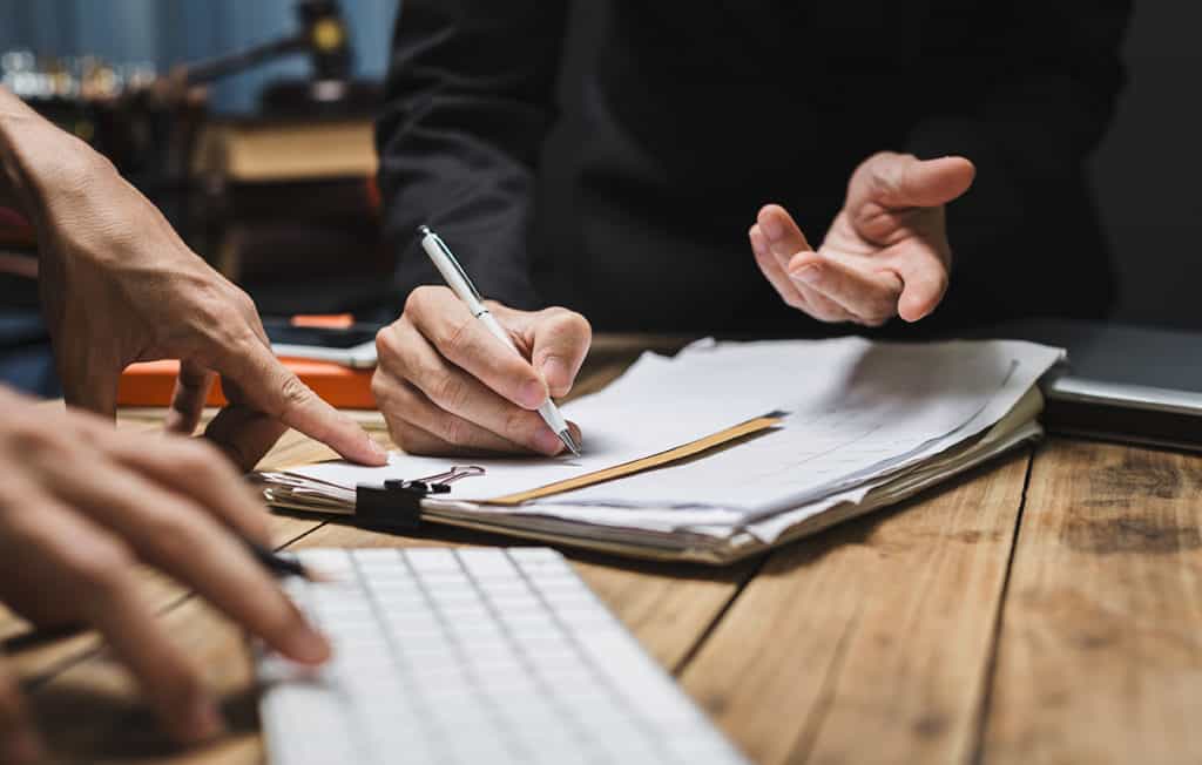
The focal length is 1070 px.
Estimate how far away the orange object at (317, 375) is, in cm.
88.1
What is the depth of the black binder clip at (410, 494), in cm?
59.2
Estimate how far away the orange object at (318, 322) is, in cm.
106.2
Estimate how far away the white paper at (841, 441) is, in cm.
75.3
